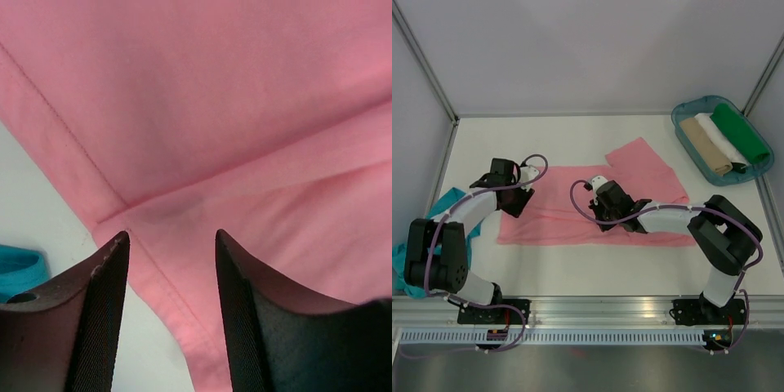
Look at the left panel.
Give the depth of the pink shirt at column 233, row 122 relative to the camera.

14.9 centimetres

Sideways, where's the pink shirt at column 233, row 122 compared to the fingertips?

3.0 centimetres to the right

